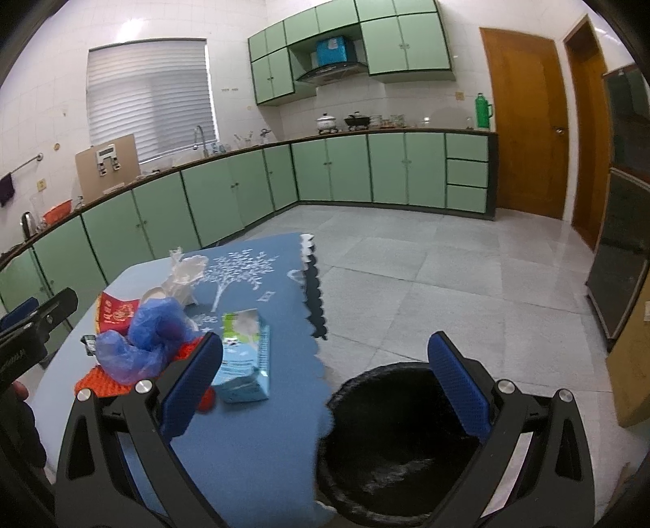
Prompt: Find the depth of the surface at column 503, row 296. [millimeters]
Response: Close to 987 millimeters.

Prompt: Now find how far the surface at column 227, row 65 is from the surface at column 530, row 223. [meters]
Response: Looks like 3.616 meters.

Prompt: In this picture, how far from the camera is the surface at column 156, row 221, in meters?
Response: 1.507 meters from the camera.

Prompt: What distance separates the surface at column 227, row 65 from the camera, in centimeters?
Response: The camera is 203.9 centimeters from the surface at column 227, row 65.

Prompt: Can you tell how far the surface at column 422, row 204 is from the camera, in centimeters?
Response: Depth: 208.8 centimeters.

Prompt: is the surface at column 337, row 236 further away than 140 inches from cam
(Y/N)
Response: N

